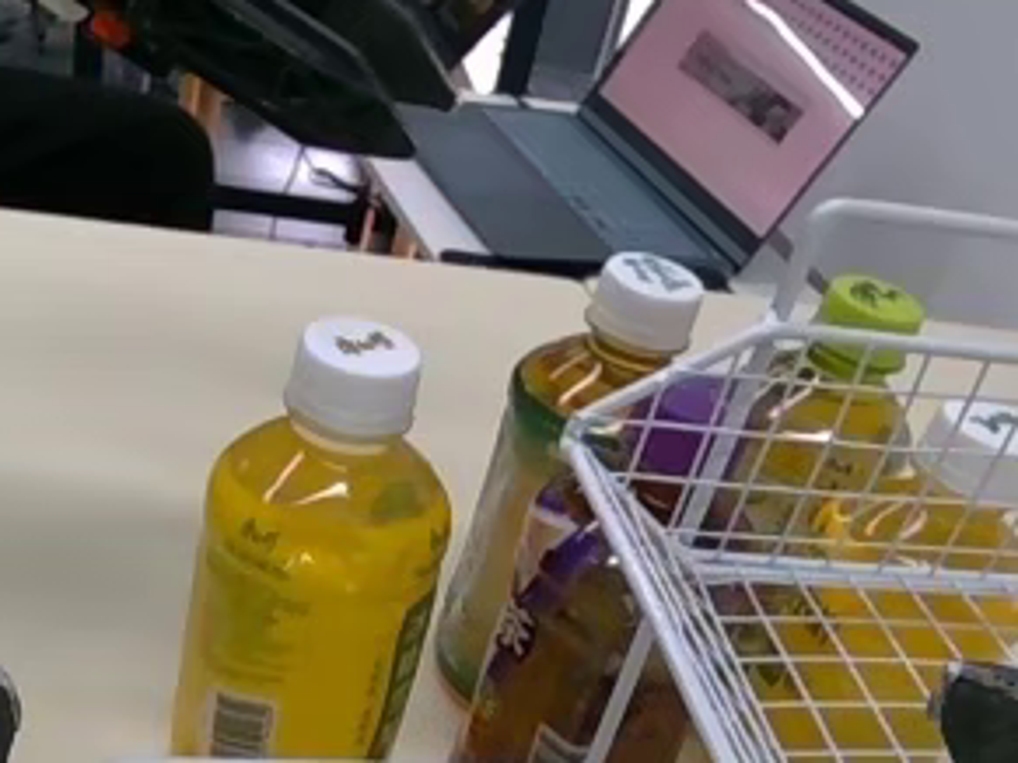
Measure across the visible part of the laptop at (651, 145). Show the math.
True span ≈ 35.4 cm
Edges: (486, 248), (866, 12)
Span in the image = √((866 - 486)² + (248 - 12)²) = 447 px
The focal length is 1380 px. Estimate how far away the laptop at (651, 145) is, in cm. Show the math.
Distance = focal length × true span / span in the image = 1380 × 35.4 / 447 = 109.3 cm
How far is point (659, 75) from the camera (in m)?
1.196
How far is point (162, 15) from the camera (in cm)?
36.4
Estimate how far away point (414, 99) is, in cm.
40.6
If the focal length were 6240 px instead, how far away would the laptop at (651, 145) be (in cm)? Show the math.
Distance = focal length × true span / span in the image = 6240 × 35.4 / 447 = 494.2 cm
